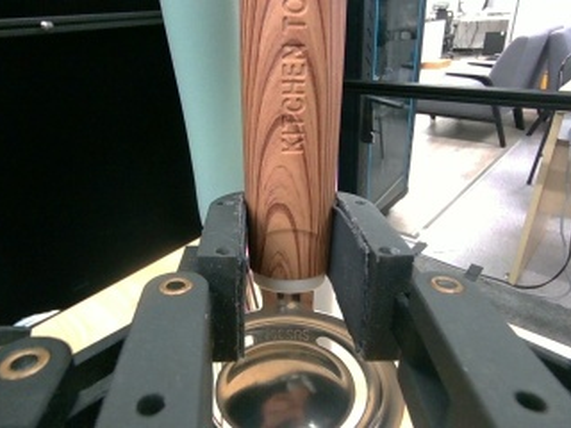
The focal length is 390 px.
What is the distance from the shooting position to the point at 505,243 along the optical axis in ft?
5.849

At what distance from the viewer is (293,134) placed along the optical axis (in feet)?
0.294

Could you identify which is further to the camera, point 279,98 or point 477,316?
point 279,98

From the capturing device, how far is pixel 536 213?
1.417 meters

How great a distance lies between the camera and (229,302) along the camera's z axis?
76 mm

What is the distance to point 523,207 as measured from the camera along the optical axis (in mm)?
2053

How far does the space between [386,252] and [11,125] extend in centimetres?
116.2

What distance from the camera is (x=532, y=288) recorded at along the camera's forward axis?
1.500m

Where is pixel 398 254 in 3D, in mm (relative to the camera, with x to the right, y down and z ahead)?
(22, 8, 76)

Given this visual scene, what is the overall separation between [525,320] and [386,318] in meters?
1.545

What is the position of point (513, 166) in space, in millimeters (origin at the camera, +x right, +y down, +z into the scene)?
(1442, -301, 2525)

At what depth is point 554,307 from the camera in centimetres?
140.7

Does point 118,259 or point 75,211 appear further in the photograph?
point 118,259

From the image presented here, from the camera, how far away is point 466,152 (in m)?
2.820

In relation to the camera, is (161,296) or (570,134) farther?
(570,134)

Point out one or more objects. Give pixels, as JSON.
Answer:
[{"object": "shiny bowl", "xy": [295, 393]}]

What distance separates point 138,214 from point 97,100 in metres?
0.400

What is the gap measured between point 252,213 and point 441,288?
0.154 ft
